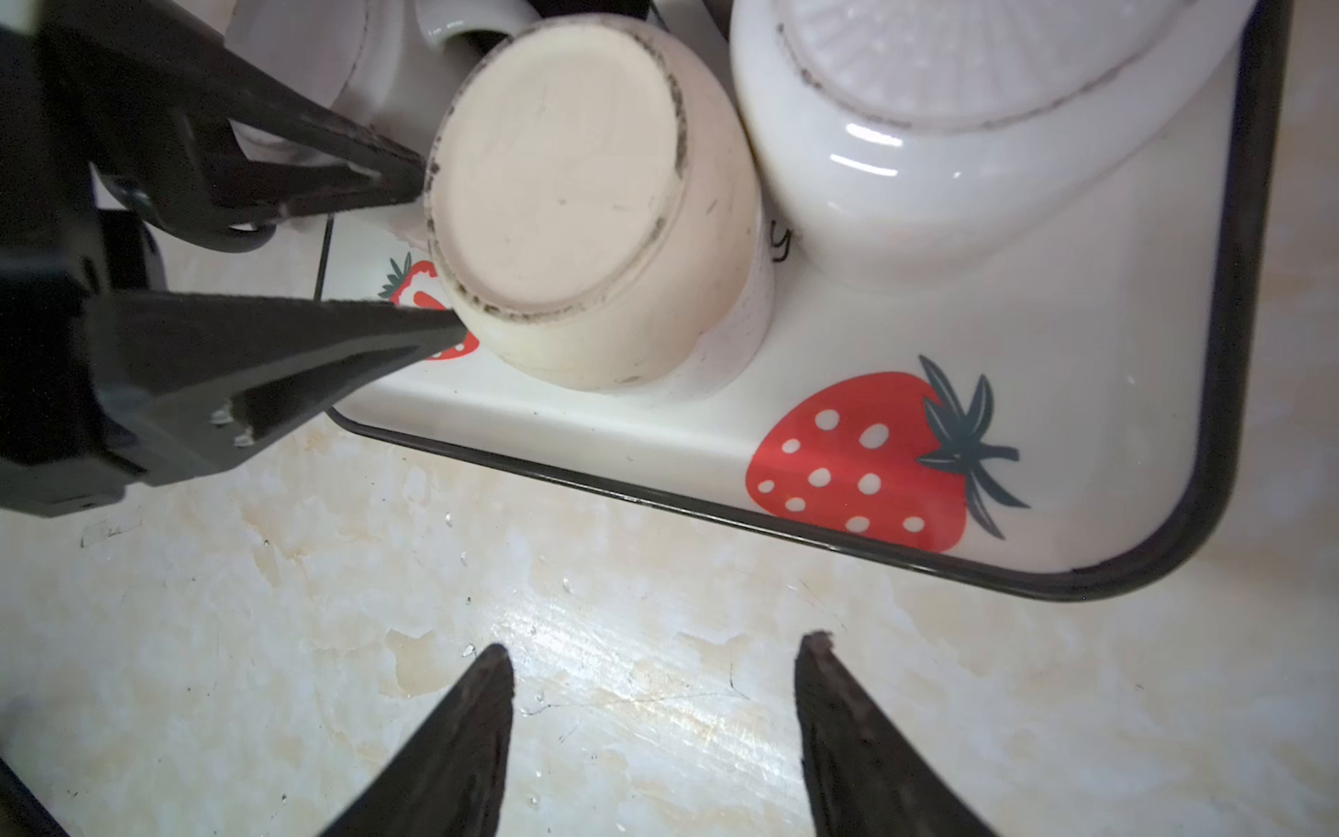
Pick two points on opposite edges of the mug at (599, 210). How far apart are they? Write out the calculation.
Physical size ≈ 8.1 cm
Endpoints: (428, 230), (759, 192)
Size in the image = sqrt((759 - 428)^2 + (230 - 192)^2) = 333 px
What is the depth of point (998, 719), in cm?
15.3
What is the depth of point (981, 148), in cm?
8.6
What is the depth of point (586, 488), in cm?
19.3
